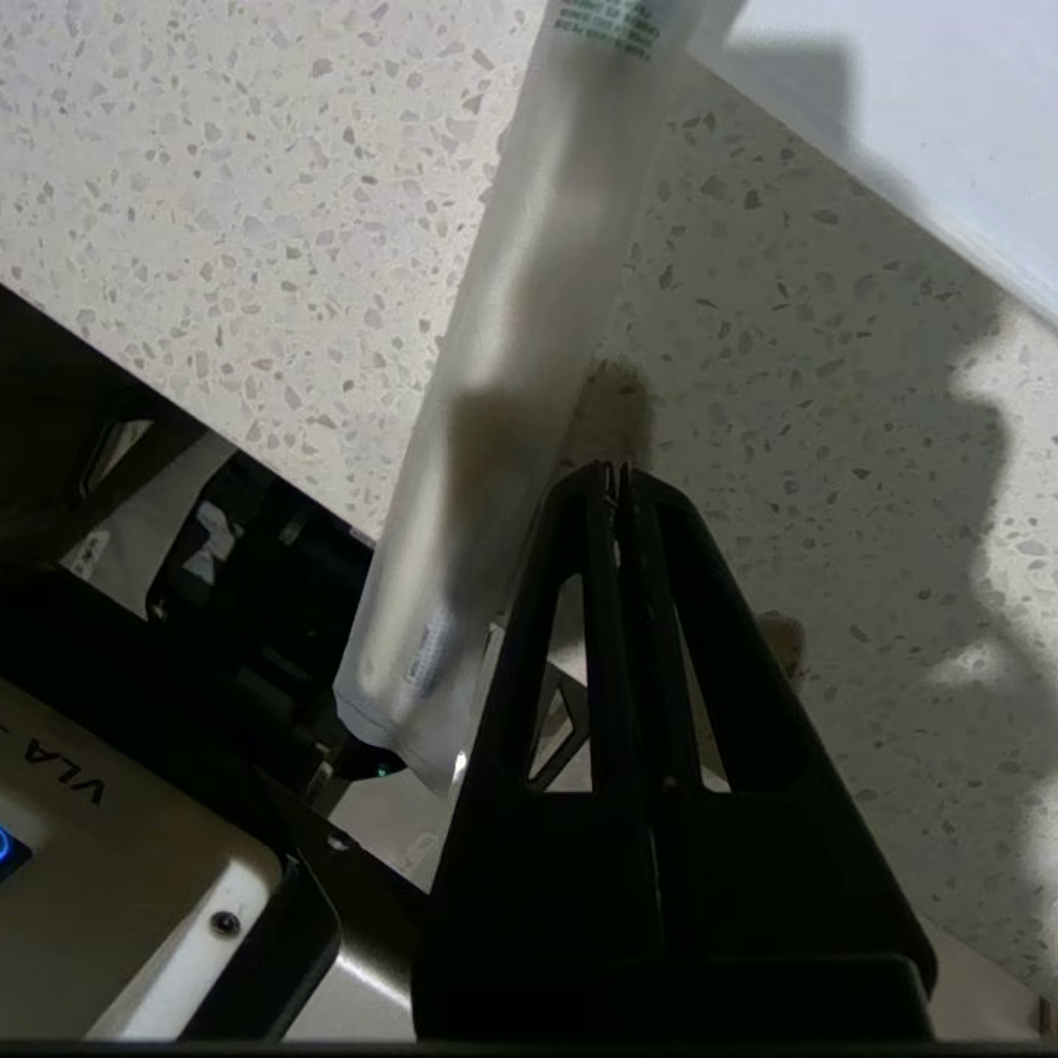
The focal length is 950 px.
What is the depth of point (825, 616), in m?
0.22
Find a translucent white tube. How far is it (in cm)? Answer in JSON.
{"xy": [610, 46], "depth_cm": 17.4}
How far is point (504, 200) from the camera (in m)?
0.20
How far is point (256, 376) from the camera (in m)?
0.23
